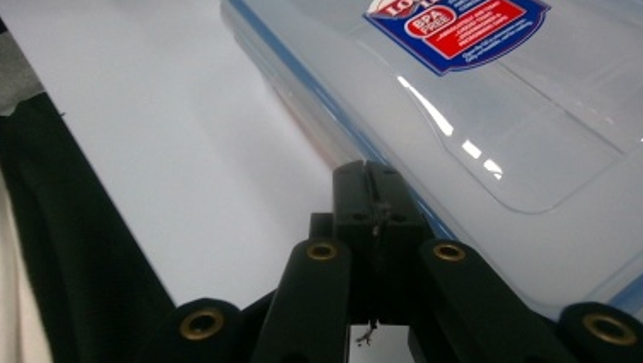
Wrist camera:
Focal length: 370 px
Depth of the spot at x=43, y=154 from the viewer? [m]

0.247

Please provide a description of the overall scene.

A black gripper with brass-coloured rings at its joints extends from the bottom of the view, its jaws closed together. Beyond it, on a white surface, lies a translucent plastic container with blue edging and a red, white and blue sticker. Dark green and pale material is visible along the left side.

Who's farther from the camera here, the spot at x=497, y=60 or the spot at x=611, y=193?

spot at x=497, y=60

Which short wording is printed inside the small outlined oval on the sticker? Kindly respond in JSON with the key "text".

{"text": "BPA FREE"}

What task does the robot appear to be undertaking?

Apparently approaching or handling a plastic container

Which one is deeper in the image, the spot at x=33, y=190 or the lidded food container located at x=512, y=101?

spot at x=33, y=190

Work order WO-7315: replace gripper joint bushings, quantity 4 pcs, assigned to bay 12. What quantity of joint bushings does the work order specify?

4 pcs

